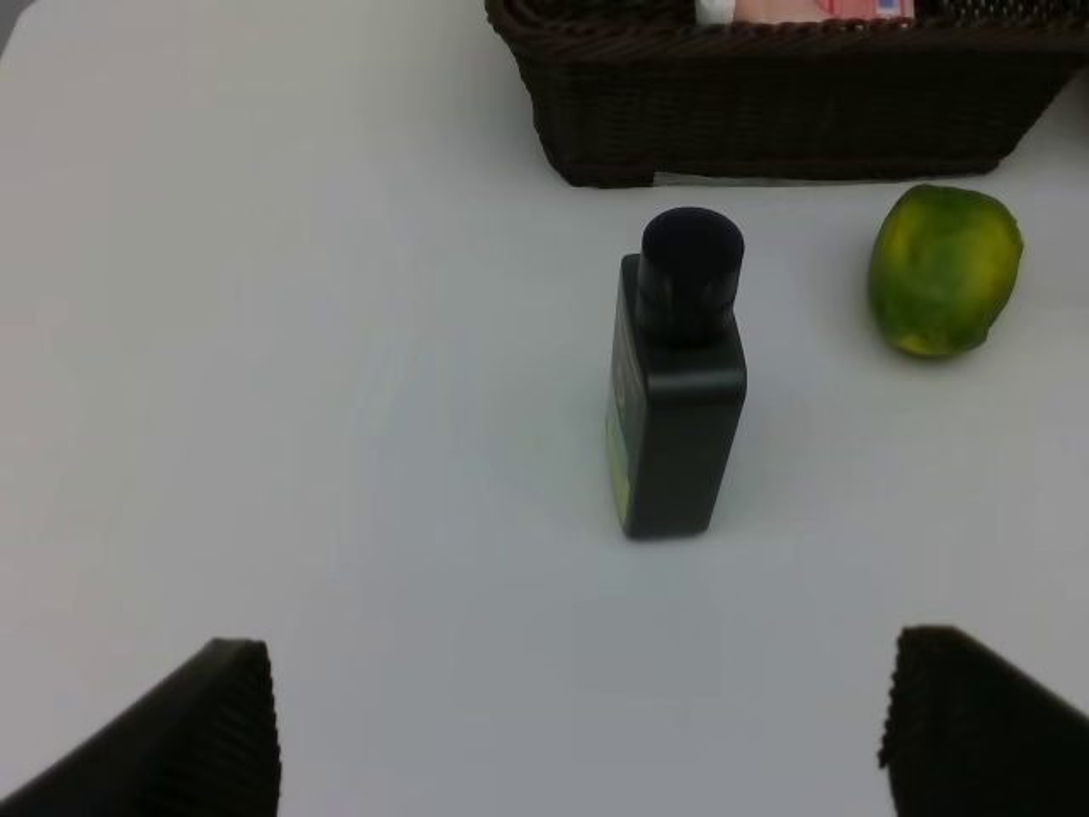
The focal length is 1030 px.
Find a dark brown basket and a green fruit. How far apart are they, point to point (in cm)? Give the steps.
Dark brown basket: at (640, 92), depth ≈ 47.0 cm
Green fruit: at (946, 251), depth ≈ 43.5 cm
Offset in the image plane ≈ 14.7 cm
Depth offset = 47.0 - 43.5 = 3.5 cm
Distance = sqrt(offset in the image plane^2 + depth offset^2) = sqrt(14.7^2 + 3.5^2) = 15.1 cm
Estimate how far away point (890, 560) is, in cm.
40.9
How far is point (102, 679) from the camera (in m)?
0.375
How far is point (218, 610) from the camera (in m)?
0.392
